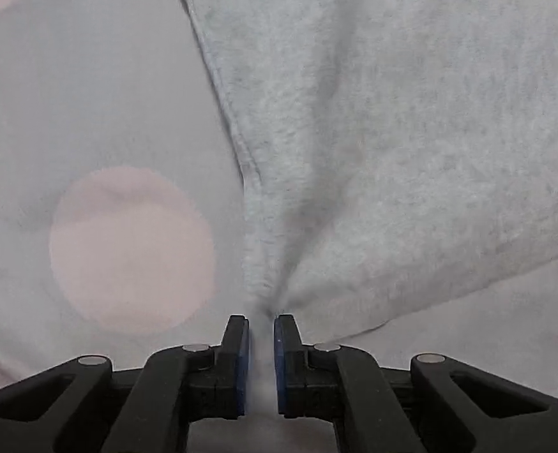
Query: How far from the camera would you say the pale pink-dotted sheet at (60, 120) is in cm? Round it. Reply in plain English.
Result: Estimated at 19 cm.
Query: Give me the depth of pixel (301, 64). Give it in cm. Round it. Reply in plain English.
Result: Somewhere near 20 cm.
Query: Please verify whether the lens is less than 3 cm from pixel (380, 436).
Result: no
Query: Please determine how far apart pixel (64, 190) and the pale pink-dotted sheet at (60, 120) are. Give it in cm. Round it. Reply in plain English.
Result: That's roughly 3 cm.
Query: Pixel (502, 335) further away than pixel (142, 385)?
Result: yes
